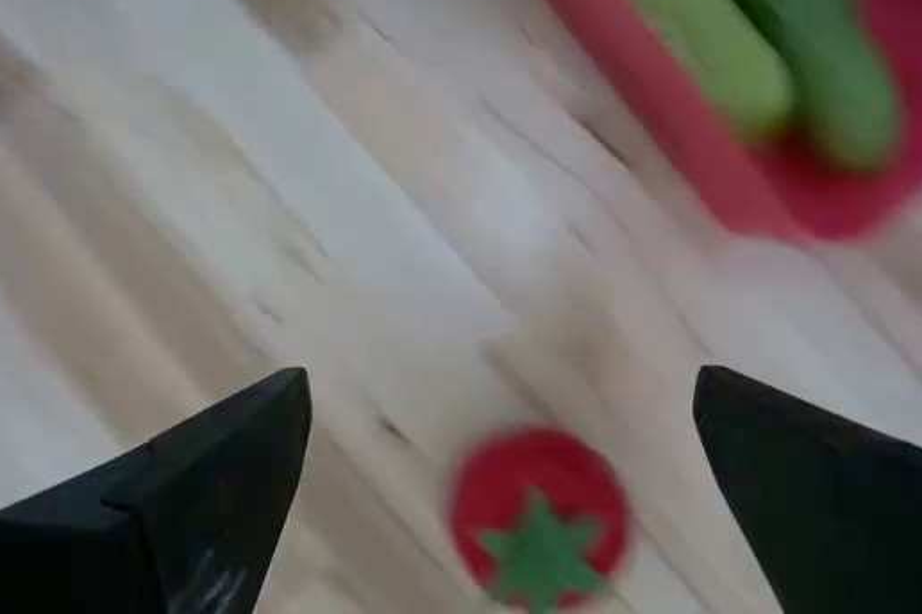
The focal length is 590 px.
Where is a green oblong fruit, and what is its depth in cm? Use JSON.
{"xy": [695, 16], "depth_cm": 20.7}
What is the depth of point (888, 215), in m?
0.182
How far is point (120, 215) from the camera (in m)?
0.267
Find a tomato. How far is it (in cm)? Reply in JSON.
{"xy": [533, 470], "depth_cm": 20.2}
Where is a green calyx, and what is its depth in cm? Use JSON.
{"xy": [540, 550], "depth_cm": 19.0}
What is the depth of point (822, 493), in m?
0.075
